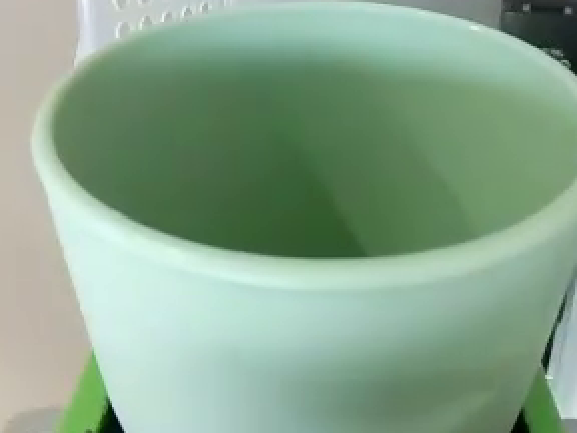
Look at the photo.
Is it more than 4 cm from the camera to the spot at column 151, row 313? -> yep
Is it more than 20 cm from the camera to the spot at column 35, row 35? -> yep
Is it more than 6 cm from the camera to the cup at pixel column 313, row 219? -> yep
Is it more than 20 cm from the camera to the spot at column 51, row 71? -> yep
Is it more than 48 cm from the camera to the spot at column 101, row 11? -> nope
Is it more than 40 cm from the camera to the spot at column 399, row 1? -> nope
